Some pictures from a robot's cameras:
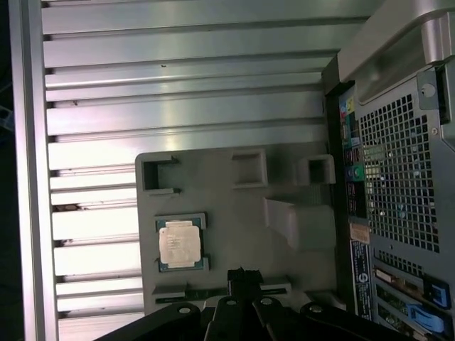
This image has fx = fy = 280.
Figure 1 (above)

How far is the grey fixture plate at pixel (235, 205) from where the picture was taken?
Roughly 31 cm
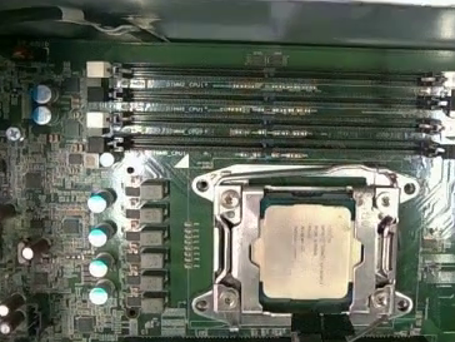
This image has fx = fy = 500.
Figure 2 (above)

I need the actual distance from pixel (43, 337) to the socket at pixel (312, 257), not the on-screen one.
Roughly 13 cm
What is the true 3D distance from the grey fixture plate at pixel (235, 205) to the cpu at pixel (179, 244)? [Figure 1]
Roughly 7 cm
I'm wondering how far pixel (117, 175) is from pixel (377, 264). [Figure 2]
Roughly 13 cm
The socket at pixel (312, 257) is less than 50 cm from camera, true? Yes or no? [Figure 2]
Yes
